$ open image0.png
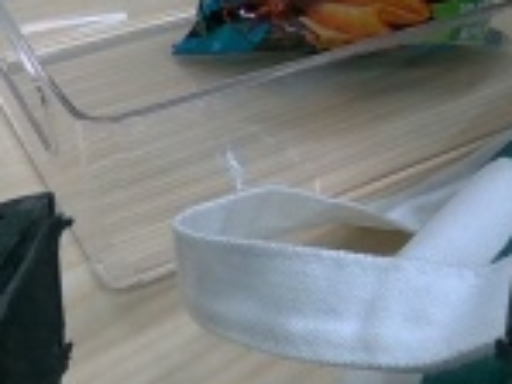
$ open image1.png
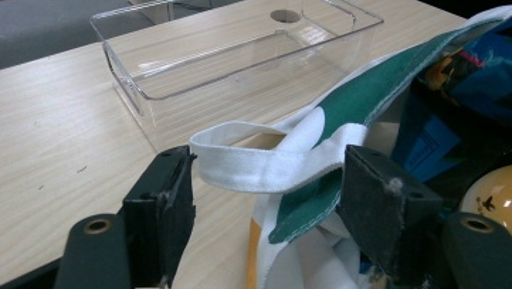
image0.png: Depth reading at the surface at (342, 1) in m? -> 0.325 m
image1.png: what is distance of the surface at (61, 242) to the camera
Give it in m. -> 0.215 m
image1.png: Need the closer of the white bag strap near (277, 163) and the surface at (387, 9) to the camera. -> the white bag strap near (277, 163)
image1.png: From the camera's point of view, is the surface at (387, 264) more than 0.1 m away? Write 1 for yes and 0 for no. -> 0
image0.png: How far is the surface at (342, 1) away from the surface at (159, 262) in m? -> 0.141 m
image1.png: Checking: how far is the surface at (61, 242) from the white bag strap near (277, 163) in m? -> 0.174 m
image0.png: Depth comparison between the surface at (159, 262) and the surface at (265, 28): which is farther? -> the surface at (265, 28)
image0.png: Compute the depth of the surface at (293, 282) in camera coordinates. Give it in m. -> 0.158 m
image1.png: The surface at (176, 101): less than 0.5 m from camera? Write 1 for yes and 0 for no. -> 1
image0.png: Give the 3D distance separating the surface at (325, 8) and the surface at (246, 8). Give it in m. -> 0.035 m
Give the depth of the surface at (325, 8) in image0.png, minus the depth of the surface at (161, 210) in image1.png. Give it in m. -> 0.256 m
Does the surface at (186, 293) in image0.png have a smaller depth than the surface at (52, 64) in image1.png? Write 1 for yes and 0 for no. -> 1
